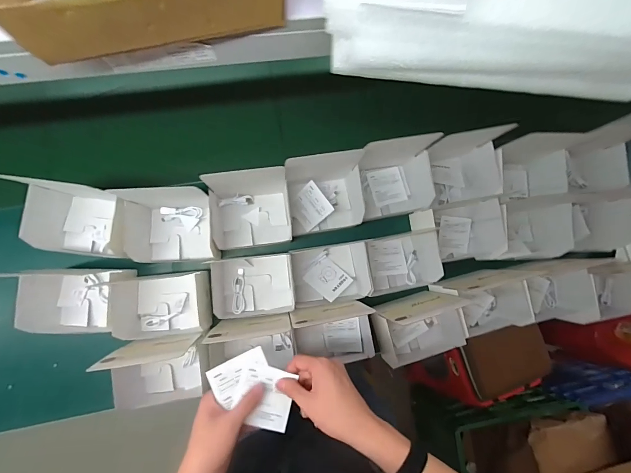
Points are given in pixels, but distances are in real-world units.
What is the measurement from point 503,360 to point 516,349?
0.166 ft

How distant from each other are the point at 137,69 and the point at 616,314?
1.04 m

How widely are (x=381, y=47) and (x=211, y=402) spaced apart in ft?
1.50

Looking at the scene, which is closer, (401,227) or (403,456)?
(403,456)

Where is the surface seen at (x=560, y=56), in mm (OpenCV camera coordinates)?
(212, -156, 285)

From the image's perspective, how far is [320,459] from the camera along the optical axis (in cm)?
46.8

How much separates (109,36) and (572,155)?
0.94 meters

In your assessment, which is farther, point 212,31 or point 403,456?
point 403,456

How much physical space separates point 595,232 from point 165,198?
0.99 m

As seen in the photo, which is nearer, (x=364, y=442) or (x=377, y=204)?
(x=364, y=442)

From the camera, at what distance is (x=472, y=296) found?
2.393ft

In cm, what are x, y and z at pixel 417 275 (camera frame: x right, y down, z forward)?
(23.1, 8.9, 74.8)

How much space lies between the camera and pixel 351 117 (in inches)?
24.70

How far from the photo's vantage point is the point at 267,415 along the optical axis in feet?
1.52

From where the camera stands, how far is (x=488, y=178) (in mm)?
709

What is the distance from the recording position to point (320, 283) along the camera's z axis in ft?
2.28

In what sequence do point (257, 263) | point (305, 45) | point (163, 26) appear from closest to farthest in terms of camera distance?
point (163, 26) < point (305, 45) < point (257, 263)

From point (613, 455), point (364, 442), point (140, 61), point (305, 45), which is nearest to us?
point (140, 61)

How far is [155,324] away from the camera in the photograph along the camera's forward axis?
2.157ft

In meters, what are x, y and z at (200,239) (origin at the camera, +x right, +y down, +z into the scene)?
(-0.243, 0.007, 0.698)

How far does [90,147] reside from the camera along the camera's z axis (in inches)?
22.73

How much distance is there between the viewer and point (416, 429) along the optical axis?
4.512 ft

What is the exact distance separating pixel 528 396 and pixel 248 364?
4.206 ft
